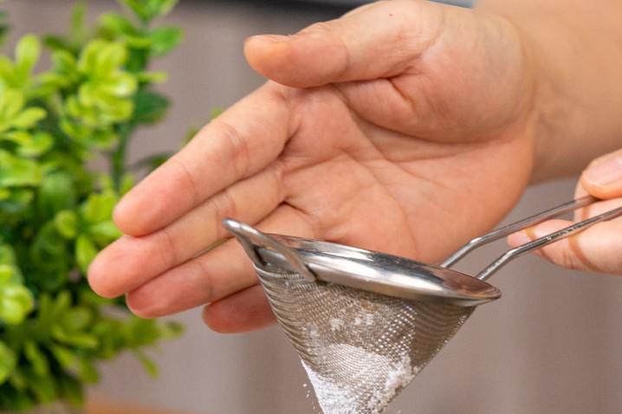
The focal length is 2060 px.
**Question:** dist the fine mesh sieve at pixel (374, 307) to point (471, 202)? A rough figure will do. Don't use digits.
**Answer:** thirteen centimetres

**Question:** what's the real distance the sieve mesh cone at pixel (358, 340) to point (463, 51)
A rough figure will do. Don't use digits.
**Answer:** twelve centimetres

**Question:** Estimate depth: the fine mesh sieve at pixel (374, 307). A rough figure will do. Don't use digits.
**Answer:** fifty-nine centimetres

**Question:** Could you work out the distance between point (354, 411) and point (254, 202)? A rough figure will do. Don't use digits.
**Answer:** eight centimetres

**Question:** From this vantage point, how far off is point (254, 202)? A rough figure will do. Don't use digits.
**Answer:** sixty-five centimetres

**Question:** Can you tell how far the sieve mesh cone at pixel (358, 340) is from the camera? A rough figure will do. Don't use digits.
**Answer:** sixty centimetres

